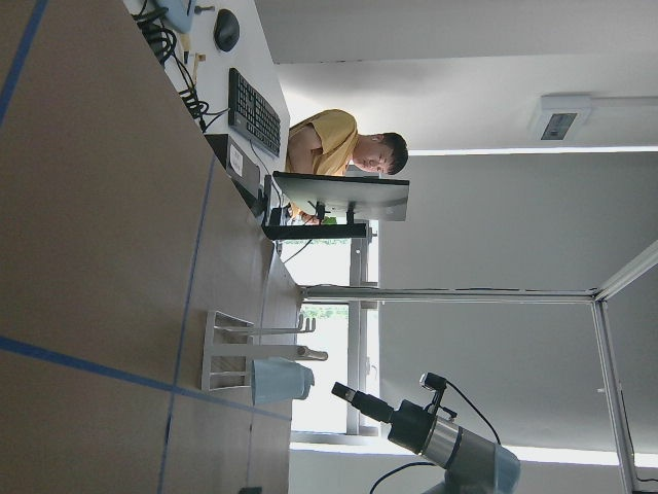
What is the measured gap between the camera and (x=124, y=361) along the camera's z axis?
22.74 inches

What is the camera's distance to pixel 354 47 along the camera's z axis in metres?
2.363

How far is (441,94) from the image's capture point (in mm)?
2546

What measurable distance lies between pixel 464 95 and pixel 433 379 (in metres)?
2.058

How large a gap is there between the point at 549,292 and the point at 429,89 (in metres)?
1.444

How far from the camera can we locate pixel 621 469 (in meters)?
1.250

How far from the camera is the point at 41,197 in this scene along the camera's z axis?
442mm

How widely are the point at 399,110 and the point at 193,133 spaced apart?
213.2 cm

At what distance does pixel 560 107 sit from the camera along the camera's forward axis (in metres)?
2.468

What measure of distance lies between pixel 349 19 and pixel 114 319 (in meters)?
2.252

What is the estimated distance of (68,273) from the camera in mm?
479

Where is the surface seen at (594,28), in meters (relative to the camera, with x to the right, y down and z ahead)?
(1.221, -1.019, 2.190)

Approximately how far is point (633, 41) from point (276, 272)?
2021 millimetres

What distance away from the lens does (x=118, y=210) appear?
0.564 meters

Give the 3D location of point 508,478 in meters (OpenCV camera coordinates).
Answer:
(0.291, 0.372, 0.777)

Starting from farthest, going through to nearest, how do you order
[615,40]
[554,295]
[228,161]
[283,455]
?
[615,40], [554,295], [283,455], [228,161]

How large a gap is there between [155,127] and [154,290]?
0.221m

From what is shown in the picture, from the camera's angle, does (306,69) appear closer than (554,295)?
No

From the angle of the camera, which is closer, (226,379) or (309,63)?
(226,379)

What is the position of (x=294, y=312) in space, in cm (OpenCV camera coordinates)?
(-10.9, 19.5, 148.5)

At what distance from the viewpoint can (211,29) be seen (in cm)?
107.9

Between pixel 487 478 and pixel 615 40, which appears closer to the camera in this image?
pixel 487 478

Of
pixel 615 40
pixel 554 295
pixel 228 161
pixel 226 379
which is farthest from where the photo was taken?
pixel 615 40
